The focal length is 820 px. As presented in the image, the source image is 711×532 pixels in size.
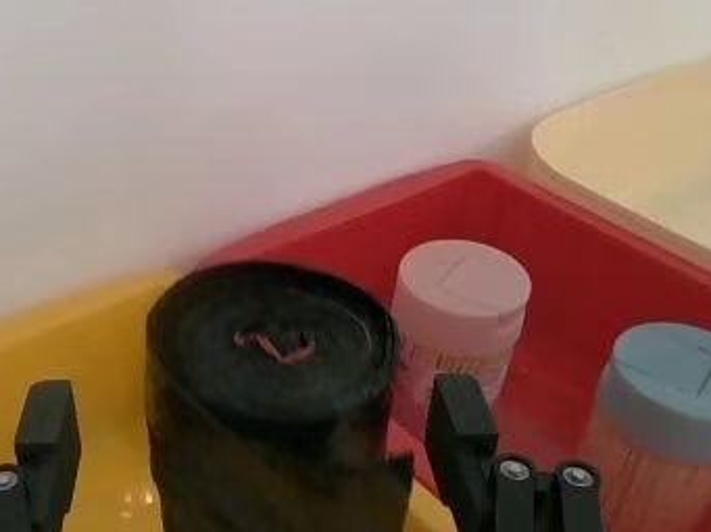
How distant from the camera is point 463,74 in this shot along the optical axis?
1.367 ft

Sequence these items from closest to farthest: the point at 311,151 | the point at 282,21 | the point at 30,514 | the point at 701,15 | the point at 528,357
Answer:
the point at 30,514, the point at 282,21, the point at 311,151, the point at 528,357, the point at 701,15

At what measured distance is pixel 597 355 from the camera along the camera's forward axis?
15.94 inches

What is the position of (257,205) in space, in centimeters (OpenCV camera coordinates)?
(-4.3, -2.6, 35.6)

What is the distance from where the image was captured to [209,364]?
0.479ft

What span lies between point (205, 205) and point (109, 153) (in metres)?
0.05

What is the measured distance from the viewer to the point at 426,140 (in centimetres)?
41.9

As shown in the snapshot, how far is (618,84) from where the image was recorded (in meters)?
0.51

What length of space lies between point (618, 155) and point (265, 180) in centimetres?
25.9

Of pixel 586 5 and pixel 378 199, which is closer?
pixel 378 199

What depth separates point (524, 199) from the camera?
1.388 feet

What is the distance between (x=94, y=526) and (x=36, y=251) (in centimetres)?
10.7

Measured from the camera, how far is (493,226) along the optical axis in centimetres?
43.9

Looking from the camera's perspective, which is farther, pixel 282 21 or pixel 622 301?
pixel 622 301

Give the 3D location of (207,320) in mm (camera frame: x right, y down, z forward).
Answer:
(-28, 10, 155)

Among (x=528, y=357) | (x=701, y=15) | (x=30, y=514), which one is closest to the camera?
(x=30, y=514)

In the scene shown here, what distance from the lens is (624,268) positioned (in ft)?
1.28

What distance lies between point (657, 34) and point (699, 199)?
11.5cm

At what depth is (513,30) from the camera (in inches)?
16.87

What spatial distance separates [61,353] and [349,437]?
0.19 m

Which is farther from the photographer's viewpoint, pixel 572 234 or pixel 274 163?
pixel 572 234

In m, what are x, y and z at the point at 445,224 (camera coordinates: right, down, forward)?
(0.044, -0.020, 0.432)

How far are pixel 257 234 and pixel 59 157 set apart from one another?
105mm
